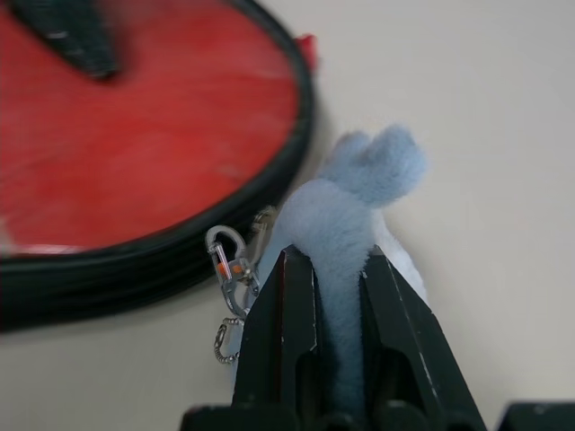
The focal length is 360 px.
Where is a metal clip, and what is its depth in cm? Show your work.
Location: (236, 271)
Edge pixels: (217, 277), (249, 265)
Apparent span = √((249 − 217)² + (277 − 265)²) = 34 px
True span ≈ 1.1 cm
Distance from the camera = focal length × true span ÷ apparent span = 360 × 1.1 ÷ 34 = 11.6 cm
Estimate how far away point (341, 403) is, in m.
0.068
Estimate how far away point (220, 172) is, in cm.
14.2
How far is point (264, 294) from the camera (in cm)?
7.2
